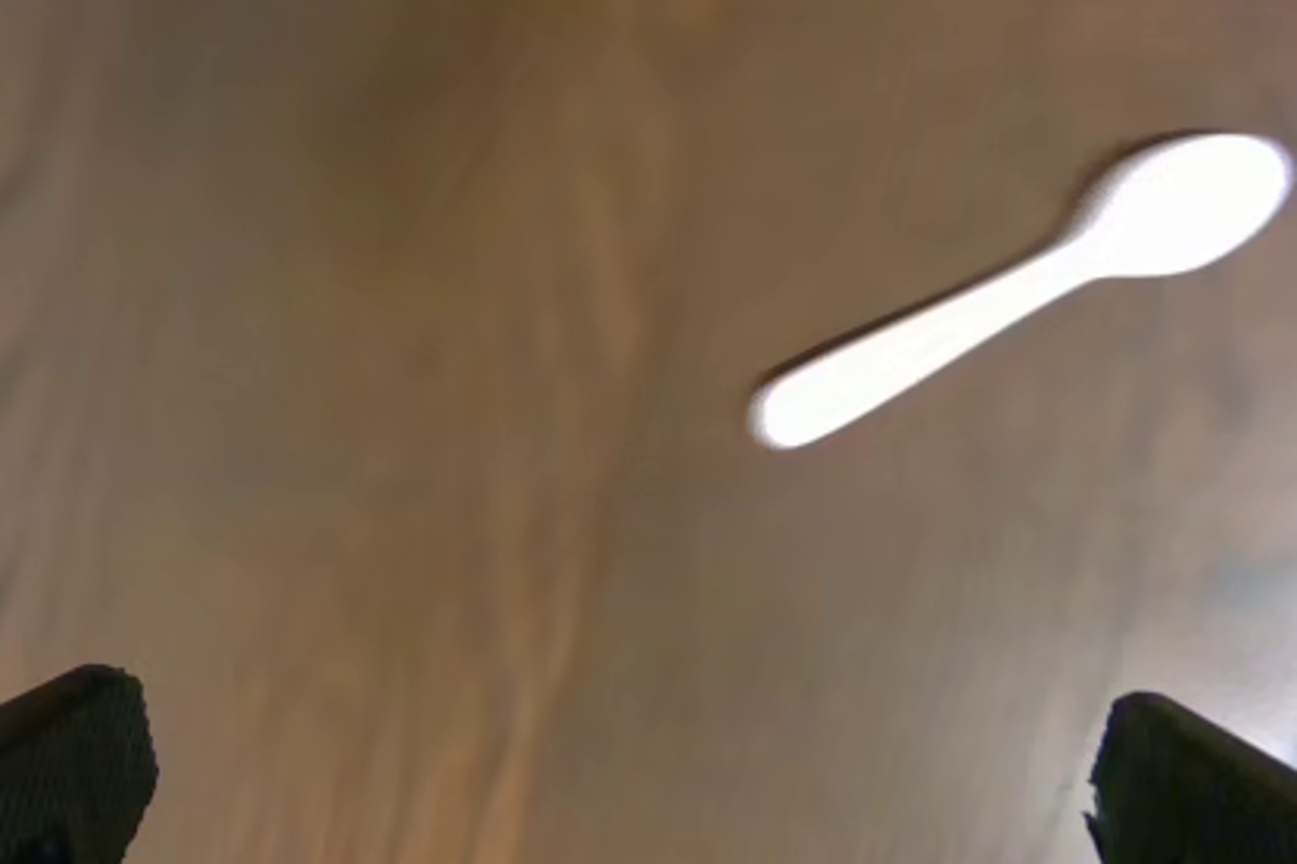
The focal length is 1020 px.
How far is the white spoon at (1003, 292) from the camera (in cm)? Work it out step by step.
True size ≈ 16.6 cm
Endpoints: (753, 418), (1285, 152)
Apparent size = sqrt((1285 - 753)^2 + (418 - 152)^2) = 595 px
Depth = focal length * true size / apparent size = 1020 * 16.6 / 595 = 28.5 cm
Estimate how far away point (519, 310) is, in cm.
34.5
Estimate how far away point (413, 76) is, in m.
0.349
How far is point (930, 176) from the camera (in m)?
0.303
